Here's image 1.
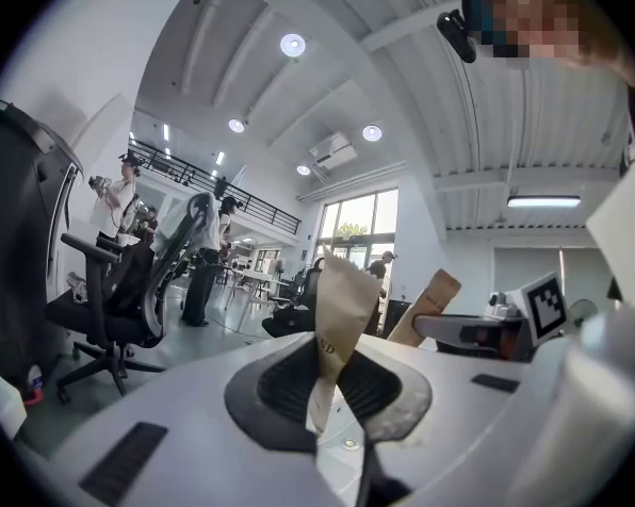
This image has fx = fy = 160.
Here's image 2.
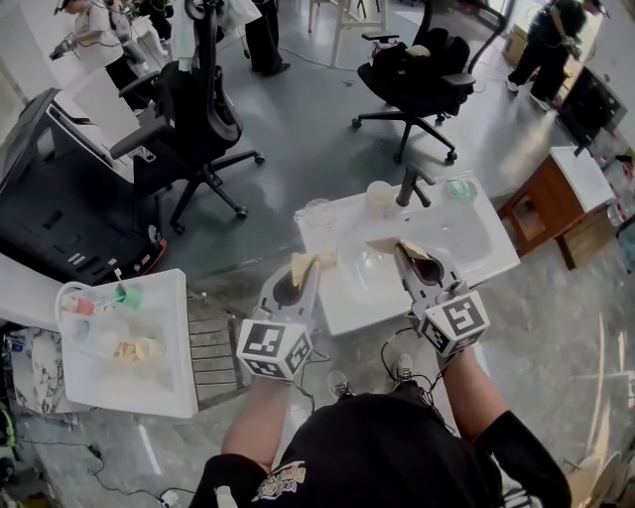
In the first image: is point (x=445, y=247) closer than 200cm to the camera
Nope.

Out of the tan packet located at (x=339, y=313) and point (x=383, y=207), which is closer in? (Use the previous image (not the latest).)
tan packet located at (x=339, y=313)

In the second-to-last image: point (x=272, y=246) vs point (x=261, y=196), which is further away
point (x=272, y=246)

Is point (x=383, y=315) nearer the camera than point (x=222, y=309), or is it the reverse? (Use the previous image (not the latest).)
point (x=222, y=309)

